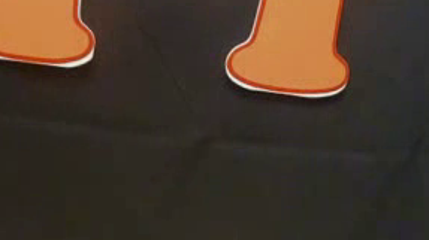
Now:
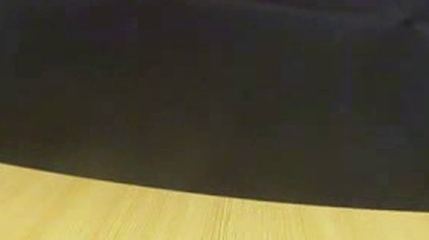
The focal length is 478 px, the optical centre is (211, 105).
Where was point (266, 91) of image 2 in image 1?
[69, 203]
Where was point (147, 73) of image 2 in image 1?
out of view
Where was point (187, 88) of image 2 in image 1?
out of view
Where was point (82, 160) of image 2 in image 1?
out of view
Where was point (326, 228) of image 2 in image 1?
out of view
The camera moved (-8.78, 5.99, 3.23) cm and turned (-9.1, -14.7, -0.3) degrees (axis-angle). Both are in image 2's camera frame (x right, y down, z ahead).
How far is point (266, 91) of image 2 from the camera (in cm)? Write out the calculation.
Match in image 1: (69, 203)
Lens distortion: too large to triangulate
Depth ≈ 54.2 cm
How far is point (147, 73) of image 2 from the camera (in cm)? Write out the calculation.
Match in image 1: out of view, so can't triangulate
Depth ≈ 55.0 cm
